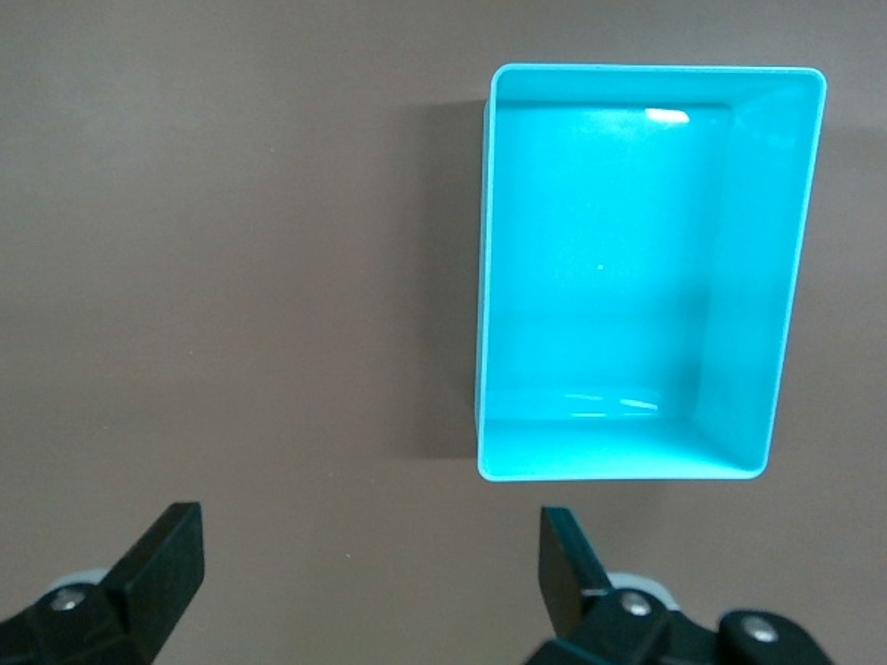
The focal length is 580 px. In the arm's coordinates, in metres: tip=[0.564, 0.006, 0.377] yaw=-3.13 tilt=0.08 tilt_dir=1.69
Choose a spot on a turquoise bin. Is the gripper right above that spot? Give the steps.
Turquoise bin: pixel (746, 277)
Where the gripper would land: (394, 296)
Gap right in the picture ≈ 0.301 m
Gap up in the picture ≈ 0.020 m
Picture right, in the arm's axes = (cos(yaw), sin(yaw)) = (cos(-3.13), sin(-3.13)) = (-1.000, -0.012)
Picture up, in the arm's axes = (-sin(yaw), cos(yaw)) = (0.012, -1.000)
Move = gap right · picture right + gap up · picture up = 0.301 · (-1.000, -0.012) + 0.020 · (0.012, -1.000) = (-0.301, -0.024) m
Goal = tip + move = (0.564, 0.006) + (-0.301, -0.024) = (0.263, -0.018) m
Distance to move = √((-0.301)² + (-0.024)²) = 0.302 m
Lined up (within 0.02 m)? 0.302 ≥ 0.02, so no
